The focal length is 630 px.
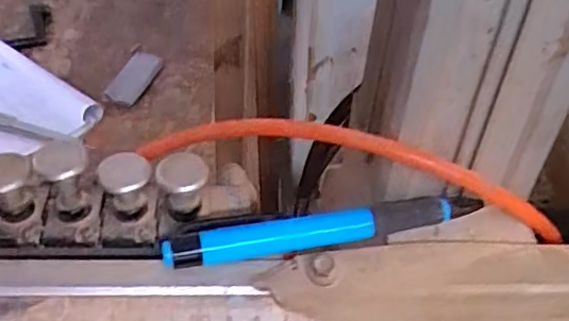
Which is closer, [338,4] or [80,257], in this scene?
[80,257]

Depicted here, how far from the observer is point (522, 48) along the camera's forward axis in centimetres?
21.5

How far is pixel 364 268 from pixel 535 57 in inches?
3.79

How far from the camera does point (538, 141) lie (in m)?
0.240

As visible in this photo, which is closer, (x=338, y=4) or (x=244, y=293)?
(x=244, y=293)

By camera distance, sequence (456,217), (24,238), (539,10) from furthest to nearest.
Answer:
(456,217), (24,238), (539,10)

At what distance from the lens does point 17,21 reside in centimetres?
120.1

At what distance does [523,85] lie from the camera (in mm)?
226

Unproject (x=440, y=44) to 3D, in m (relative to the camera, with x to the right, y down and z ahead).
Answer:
(0.054, -0.041, 0.217)

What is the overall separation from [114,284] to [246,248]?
4.8 centimetres

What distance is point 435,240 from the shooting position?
0.246 metres

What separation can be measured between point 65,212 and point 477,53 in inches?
6.25

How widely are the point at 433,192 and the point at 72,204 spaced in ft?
0.462

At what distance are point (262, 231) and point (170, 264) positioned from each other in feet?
0.115

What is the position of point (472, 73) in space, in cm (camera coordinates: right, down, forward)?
(6.7, -3.1, 22.3)

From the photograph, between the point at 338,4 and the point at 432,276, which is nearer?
the point at 432,276

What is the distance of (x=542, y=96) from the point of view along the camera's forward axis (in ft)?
0.742

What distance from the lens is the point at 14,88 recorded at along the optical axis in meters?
1.023

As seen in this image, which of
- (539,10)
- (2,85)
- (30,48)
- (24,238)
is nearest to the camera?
(539,10)

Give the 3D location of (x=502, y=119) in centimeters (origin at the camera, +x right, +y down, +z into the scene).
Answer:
(8.3, -1.5, 23.6)

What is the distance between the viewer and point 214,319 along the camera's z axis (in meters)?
0.222

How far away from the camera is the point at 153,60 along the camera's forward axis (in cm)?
130.8
